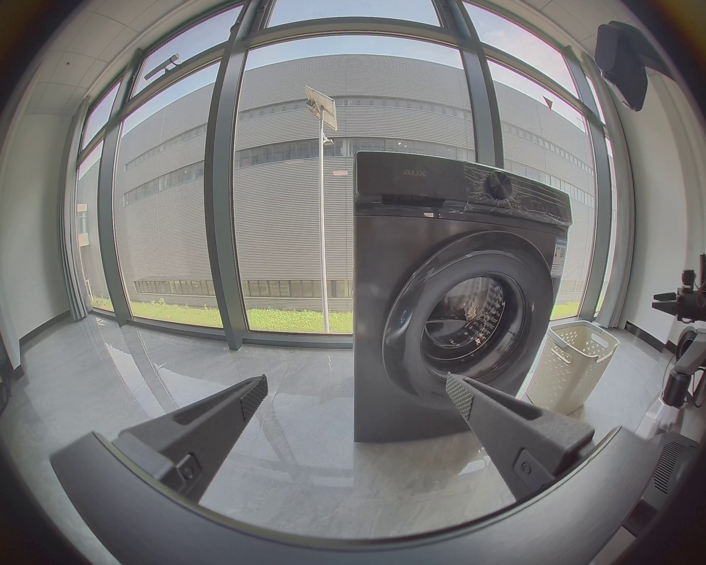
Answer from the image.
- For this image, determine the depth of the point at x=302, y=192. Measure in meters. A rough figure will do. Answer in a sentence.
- The point at x=302, y=192 has a depth from the camera of 0.92 m.
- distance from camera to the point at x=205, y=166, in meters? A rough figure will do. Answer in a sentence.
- From the viewpoint of this photo, the point at x=205, y=166 is 0.73 m away.
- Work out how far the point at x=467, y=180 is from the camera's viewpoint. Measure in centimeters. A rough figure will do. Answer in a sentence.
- Measured from the camera, the point at x=467, y=180 is 30 cm away.
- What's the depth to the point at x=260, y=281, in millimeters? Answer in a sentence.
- The range from the camera to the point at x=260, y=281 is 1059 mm.
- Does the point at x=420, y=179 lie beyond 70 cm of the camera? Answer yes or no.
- no
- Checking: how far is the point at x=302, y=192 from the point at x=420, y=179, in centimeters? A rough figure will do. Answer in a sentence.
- The point at x=302, y=192 and the point at x=420, y=179 sit about 78 cm from each other.
